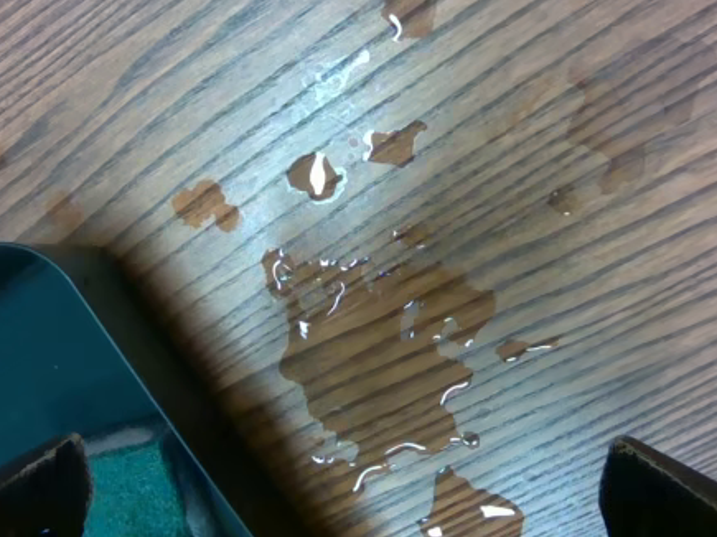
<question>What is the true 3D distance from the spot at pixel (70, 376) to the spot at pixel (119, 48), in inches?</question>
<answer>4.9 in</answer>
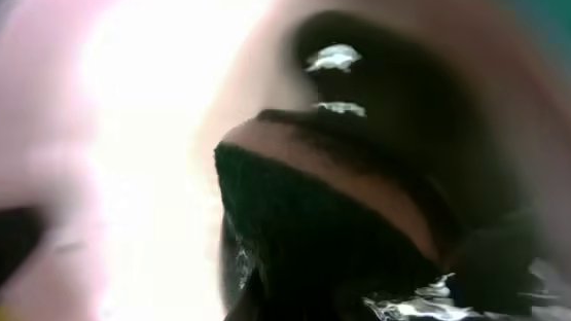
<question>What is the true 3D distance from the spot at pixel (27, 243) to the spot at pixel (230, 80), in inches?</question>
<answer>3.9 in</answer>
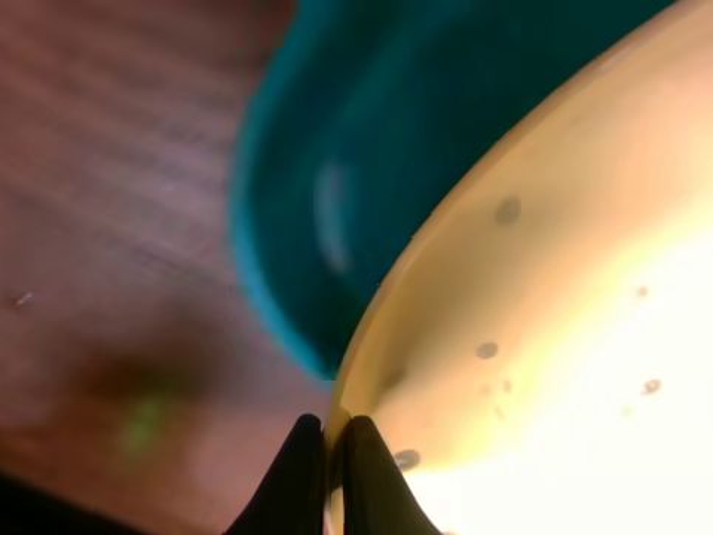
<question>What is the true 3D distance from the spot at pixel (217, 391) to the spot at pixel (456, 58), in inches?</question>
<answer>4.0 in</answer>
